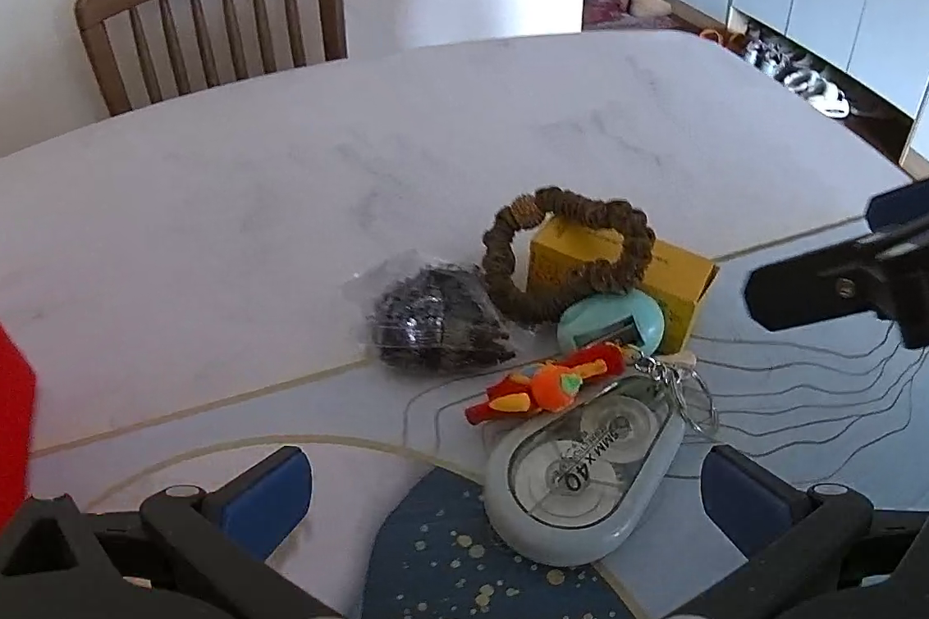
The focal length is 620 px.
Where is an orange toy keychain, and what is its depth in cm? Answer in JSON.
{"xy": [552, 386], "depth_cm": 19.7}
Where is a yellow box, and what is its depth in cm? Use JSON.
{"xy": [675, 279], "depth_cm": 22.9}
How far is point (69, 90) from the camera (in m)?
0.864
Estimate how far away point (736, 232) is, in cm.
30.0
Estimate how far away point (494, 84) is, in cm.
40.6
